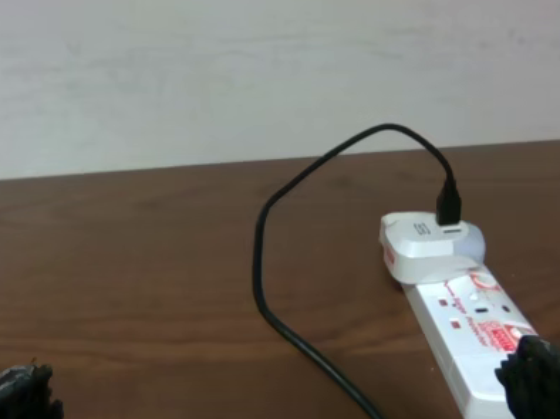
Is the white adapter at (472, 323) positioned to the left or right of the gripper in this frame?
right
how far ahead along the gripper direction is the white adapter at (472, 323)
approx. 0.18 m
